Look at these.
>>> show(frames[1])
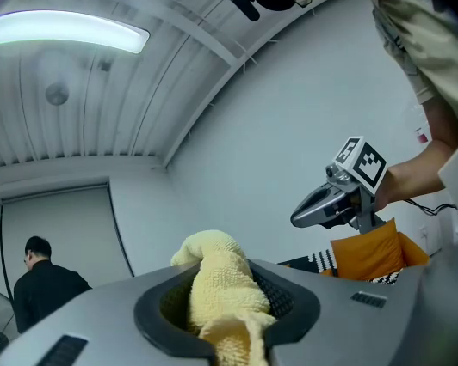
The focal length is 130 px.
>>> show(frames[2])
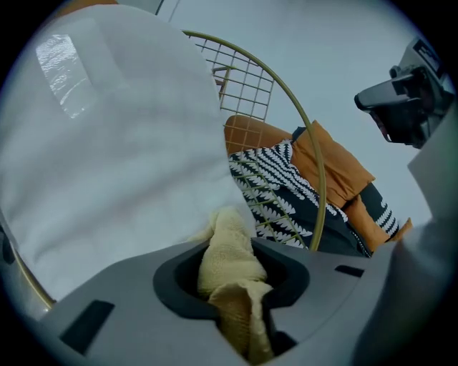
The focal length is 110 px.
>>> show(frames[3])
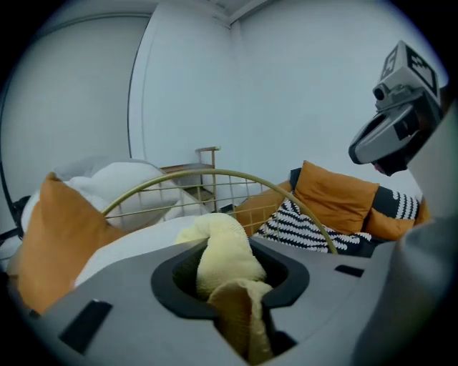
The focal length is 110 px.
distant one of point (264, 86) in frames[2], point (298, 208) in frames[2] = point (264, 86) in frames[2]
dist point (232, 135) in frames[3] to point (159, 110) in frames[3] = 80 cm
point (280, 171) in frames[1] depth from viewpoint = 131 cm
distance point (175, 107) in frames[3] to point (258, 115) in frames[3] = 81 cm
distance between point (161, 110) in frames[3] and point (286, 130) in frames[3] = 108 cm
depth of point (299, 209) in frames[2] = 36 cm
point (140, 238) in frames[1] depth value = 143 cm
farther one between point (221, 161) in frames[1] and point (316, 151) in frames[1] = point (221, 161) in frames[1]
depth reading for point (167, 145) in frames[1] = 207 cm
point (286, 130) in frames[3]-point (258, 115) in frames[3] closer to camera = point (286, 130) in frames[3]
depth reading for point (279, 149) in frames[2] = 63 cm
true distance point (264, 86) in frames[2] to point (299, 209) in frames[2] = 125 cm
